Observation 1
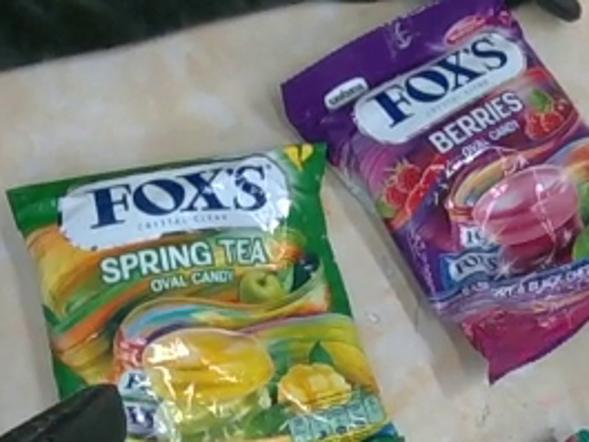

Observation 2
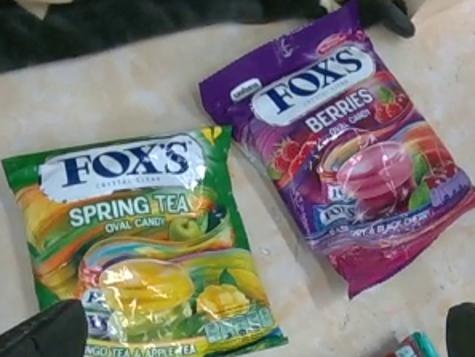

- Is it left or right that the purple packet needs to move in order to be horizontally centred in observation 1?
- Left.
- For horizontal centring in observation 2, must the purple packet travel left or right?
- Left.
